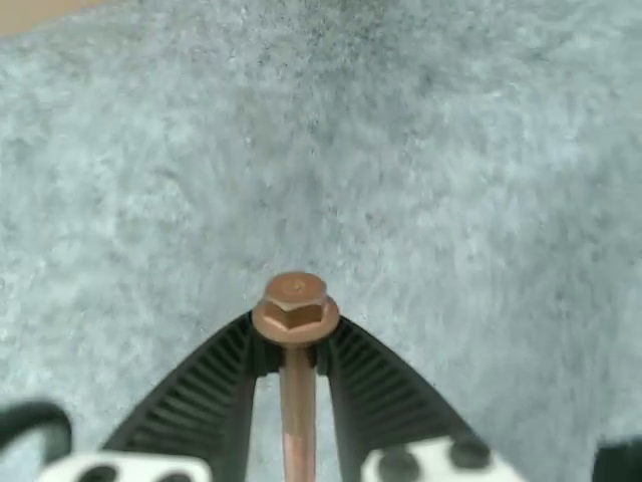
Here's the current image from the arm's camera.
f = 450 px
Can you tell me whether the copper bolt at (298,312) or the surface at (70,330) is closer to the camera? Format: JSON
=> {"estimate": "copper bolt at (298,312)"}
Which has the larger distance to the camera, the surface at (136,415) or the surface at (500,348)? Format: JSON
=> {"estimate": "surface at (500,348)"}
I want to know how far the surface at (269,405) is from the camera. Report lengths in millimeters. Format: JSON
=> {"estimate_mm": 252}
What's the distance from my viewpoint to the surface at (76,118) (millimeters)? Format: JSON
=> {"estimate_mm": 210}
please estimate depth for the surface at (532,88)
Report lengths in millimeters. Format: JSON
=> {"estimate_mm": 239}
